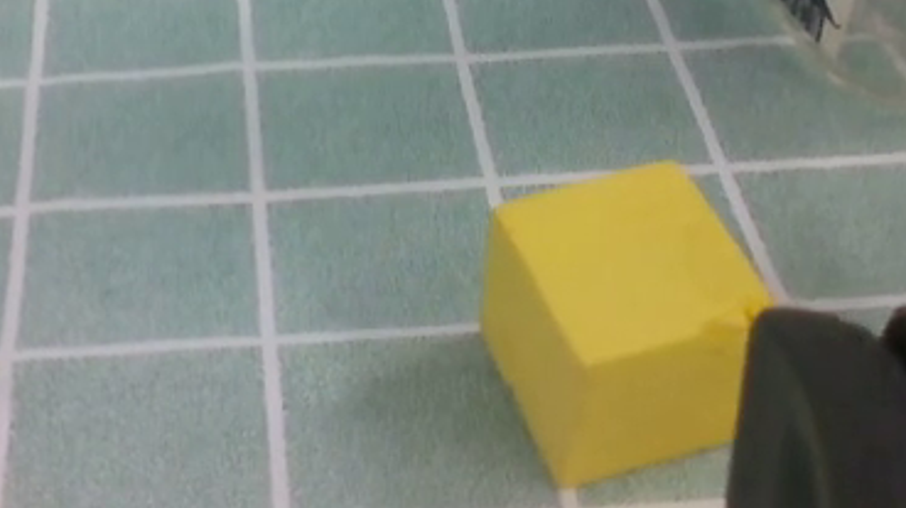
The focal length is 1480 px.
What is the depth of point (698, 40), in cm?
33.4
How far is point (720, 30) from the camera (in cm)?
33.6
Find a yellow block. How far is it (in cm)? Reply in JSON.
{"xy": [615, 320], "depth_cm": 22.7}
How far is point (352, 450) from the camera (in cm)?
25.4
